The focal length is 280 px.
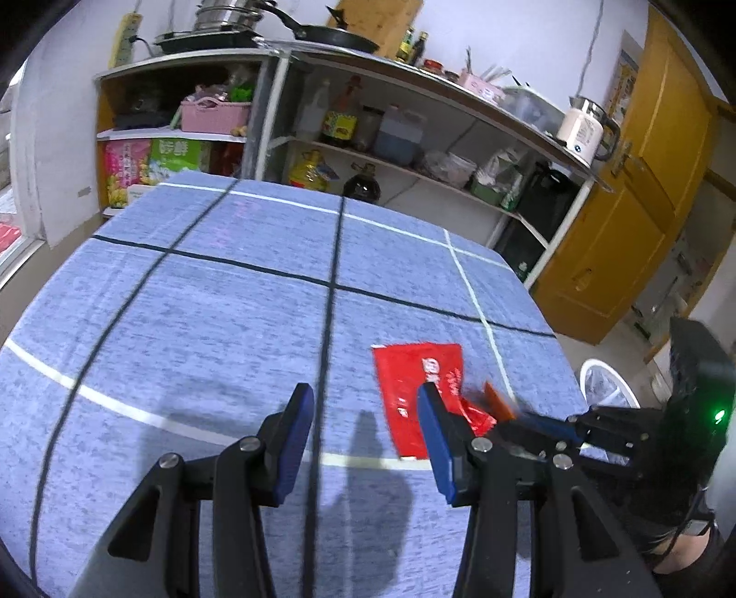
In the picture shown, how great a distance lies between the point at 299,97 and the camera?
30.34 inches

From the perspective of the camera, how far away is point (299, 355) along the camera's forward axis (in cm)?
18.8

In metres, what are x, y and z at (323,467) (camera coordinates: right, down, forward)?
(-0.022, 0.083, 0.138)

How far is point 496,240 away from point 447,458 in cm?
138.4

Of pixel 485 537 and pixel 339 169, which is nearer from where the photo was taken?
pixel 485 537

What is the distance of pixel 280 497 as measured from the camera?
0.06 metres

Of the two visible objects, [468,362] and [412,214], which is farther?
[412,214]

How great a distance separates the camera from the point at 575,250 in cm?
90.2

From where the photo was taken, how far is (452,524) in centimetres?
12.9

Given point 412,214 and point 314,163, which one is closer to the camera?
point 314,163

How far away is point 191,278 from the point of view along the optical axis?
201 mm

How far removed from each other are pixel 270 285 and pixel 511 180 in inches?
43.64

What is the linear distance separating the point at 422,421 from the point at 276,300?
0.15 meters

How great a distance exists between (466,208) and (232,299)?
1250 mm

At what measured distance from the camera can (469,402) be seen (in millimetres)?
190

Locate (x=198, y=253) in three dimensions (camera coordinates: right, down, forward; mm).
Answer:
(-153, -58, 226)

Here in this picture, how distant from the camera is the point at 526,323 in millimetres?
318
